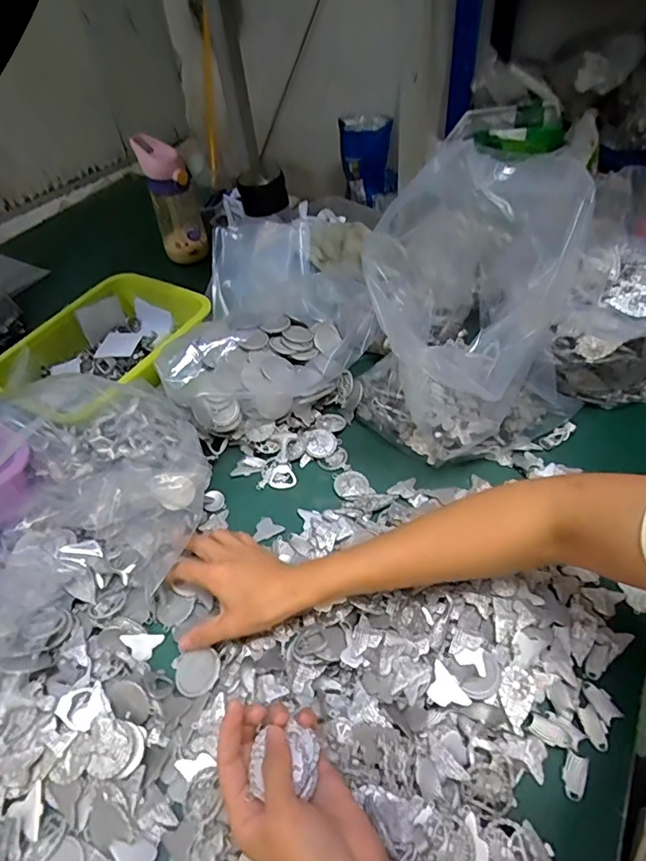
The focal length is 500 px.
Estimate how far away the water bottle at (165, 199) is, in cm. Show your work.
Endpoints: (151, 135), (193, 264)
True size: about 23.4 cm
Size in the image = sqrt((193 - 151)^2 + (264 - 135)^2) = 136 px
Distance from the camera = focal length * true size / size in the image = 500 * 23.4 / 136 = 86.0 cm
